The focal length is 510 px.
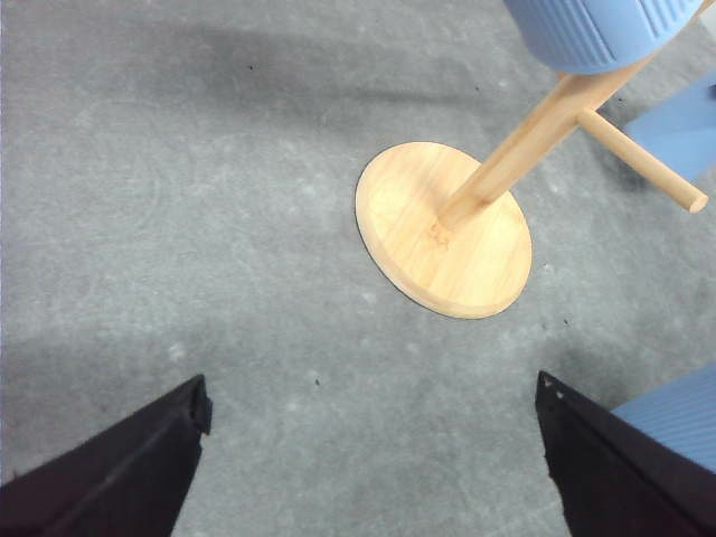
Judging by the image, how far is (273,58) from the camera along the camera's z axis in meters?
0.404

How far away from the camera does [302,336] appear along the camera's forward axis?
12.16 inches

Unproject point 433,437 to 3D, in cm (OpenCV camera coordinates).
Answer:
(3.8, 10.5, 31.4)

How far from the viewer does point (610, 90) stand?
0.261 m

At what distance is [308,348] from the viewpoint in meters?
0.307

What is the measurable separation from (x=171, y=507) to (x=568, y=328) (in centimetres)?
35.9

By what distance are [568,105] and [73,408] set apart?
0.293m

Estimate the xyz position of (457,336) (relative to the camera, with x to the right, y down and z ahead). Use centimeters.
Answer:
(5.9, 4.8, 35.6)

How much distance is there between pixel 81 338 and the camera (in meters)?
0.259

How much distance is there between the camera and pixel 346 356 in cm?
31.5

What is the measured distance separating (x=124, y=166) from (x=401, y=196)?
185mm

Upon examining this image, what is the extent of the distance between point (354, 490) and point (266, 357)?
0.088m

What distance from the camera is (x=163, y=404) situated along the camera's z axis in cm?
10.9

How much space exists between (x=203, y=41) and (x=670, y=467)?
1.310ft

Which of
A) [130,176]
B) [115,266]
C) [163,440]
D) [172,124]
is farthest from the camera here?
[172,124]

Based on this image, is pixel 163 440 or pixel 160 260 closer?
pixel 163 440

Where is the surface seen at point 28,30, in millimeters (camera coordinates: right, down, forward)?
(-221, -152, 325)

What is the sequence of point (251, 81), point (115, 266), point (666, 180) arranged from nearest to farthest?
point (666, 180) < point (115, 266) < point (251, 81)

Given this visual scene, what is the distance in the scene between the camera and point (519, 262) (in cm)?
39.9

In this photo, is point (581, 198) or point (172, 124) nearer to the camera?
point (172, 124)

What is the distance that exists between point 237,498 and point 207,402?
15.5cm

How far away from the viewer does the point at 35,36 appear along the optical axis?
325mm
